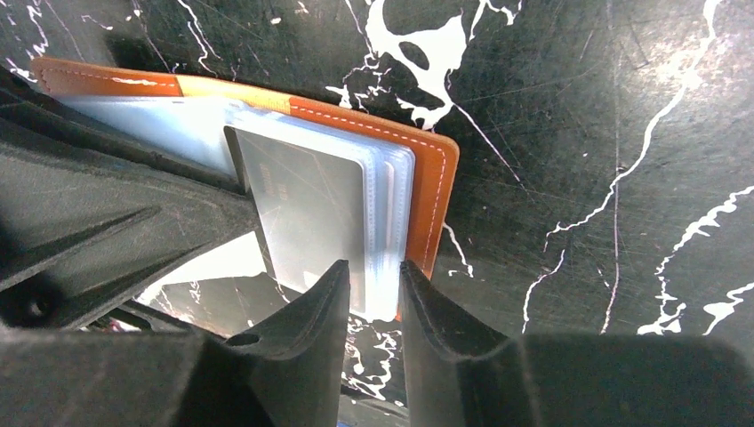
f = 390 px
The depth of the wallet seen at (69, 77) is 14 cm.
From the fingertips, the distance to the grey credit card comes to 4 cm.
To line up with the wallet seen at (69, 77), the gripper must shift left.
